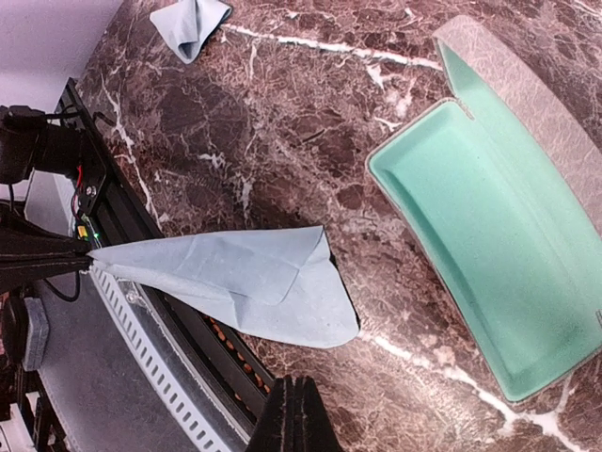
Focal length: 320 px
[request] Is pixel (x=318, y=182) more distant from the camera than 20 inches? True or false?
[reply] false
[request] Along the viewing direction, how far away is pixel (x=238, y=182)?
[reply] 23.5 centimeters
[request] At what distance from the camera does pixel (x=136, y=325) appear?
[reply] 28.4 centimeters
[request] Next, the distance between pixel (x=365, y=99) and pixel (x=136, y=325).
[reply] 28.3 centimeters
